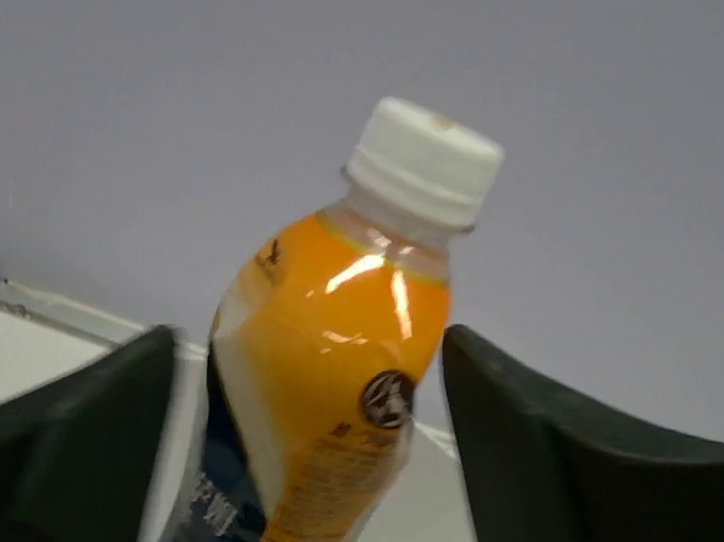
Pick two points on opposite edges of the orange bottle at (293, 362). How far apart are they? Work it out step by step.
Actual size ≈ 4.9 cm
Endpoints: (212, 336), (413, 401)
Size in the image = √((413 - 212)² + (401 - 336)²) = 211 px
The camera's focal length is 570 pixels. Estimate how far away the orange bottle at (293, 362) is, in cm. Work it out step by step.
Depth = focal length × actual size / size in the image = 570 × 4.9 / 211 = 13.2 cm
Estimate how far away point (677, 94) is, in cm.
34.5
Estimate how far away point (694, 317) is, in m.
0.456
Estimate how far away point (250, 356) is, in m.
0.127
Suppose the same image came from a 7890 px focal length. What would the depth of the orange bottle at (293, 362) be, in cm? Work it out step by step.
Depth = focal length × actual size / size in the image = 7890 × 4.9 / 211 = 183.2 cm
